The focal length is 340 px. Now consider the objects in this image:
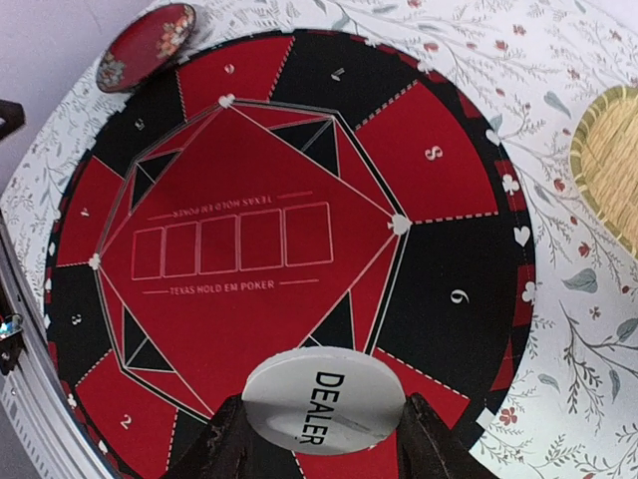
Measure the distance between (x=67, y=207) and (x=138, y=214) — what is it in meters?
0.126

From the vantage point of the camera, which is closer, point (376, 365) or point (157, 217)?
point (376, 365)

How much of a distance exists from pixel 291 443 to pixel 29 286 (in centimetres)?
41.1

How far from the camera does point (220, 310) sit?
250mm

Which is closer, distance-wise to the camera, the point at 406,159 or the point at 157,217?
the point at 406,159

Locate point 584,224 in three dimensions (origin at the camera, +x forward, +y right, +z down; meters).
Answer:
(0.212, 0.208, -0.011)

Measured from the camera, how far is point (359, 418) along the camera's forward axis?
86 mm

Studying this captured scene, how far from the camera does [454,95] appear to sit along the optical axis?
0.259m

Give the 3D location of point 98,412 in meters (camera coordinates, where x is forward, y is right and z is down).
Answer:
(0.248, -0.213, 0.168)

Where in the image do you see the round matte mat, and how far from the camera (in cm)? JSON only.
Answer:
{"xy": [250, 200], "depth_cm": 26.9}

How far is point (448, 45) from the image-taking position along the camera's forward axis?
27.6cm

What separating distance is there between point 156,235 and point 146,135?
0.118 m

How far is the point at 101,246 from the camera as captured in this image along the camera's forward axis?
0.291 metres

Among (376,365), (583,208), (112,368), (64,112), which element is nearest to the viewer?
(376,365)

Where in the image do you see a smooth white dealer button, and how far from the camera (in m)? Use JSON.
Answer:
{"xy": [324, 402], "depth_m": 0.084}

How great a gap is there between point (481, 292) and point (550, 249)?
2.62 inches

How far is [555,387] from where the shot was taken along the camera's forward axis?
18.8 centimetres

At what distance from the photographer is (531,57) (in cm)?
25.7

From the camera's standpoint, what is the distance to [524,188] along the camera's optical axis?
23.0 cm
